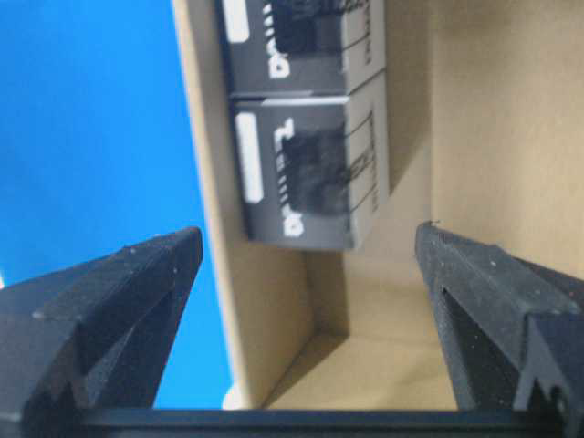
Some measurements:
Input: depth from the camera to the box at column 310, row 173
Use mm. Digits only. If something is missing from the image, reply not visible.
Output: 223
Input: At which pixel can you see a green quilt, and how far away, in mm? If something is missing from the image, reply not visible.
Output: not visible
